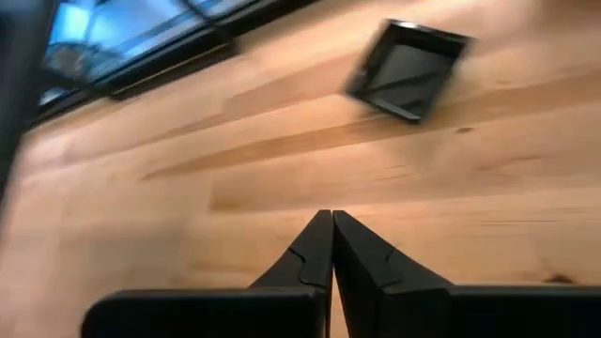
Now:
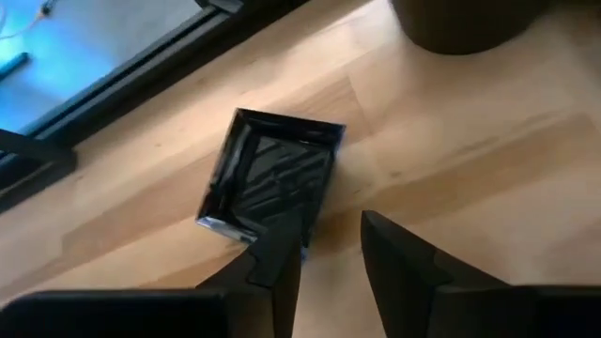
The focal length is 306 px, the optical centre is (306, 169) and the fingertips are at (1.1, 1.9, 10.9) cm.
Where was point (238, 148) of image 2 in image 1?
[383, 49]
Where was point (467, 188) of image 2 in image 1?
[561, 97]
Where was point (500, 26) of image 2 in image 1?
out of view
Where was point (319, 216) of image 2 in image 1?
[433, 104]
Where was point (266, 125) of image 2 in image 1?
[407, 33]
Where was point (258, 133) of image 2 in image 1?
[398, 41]
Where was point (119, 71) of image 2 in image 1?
out of view
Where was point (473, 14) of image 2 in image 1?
out of view
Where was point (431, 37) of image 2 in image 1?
out of view
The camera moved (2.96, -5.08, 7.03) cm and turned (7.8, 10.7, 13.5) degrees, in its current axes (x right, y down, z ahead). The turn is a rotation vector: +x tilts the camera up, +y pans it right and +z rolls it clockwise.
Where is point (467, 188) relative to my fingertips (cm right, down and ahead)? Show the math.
Same point in image 1: (561, 97)
Lens distortion: small
Without the rotation = (561, 97) rotated by (-7.8, -10.7, -13.5) degrees = (456, 102)
Parallax in y = 102 - 188 = -86 px
Pixels from centre = 102 - 169 = -67 px
Depth = (focal length · move down - pixels from centre · move ahead) / parallax = (306 · (-5.08) - (-67) · 7.03) / (-86) = (-1554.48 - (-471.01)) / (-86) = -1083.47 / (-86) = 12.6 cm
Right of the camera = (x - centre x) · depth / focal length = (467 - 306) · 12.6 / 306 = 6.6 cm
Down from the camera = (y - centre y) · depth / focal length = (188 - 169) · 12.6 / 306 = 0.8 cm
Offset = (right, down, depth) - fingertips = (6.6, 0.8, 12.6) - (1.1, 1.9, 10.9) = (5.5, -1.1, 1.7) cm
Between the fingers? no
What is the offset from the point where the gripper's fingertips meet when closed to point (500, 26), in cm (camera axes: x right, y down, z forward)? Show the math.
Same point in image 1: out of view, so can't triangulate
Depth ≈ 12.3 cm
Right of the camera = (x - centre x) · depth / focal length = (500 - 306) · 12.3 / 306 = 7.8 cm
Down from the camera = (y - centre y) · depth / focal length = (26 - 169) · 12.3 / 306 = -5.7 cm
Offset = (right, down, depth) - fingertips = (7.8, -5.7, 12.3) - (1.1, 1.9, 10.9) = (6.7, -7.6, 1.4) cm
Between the fingers? no
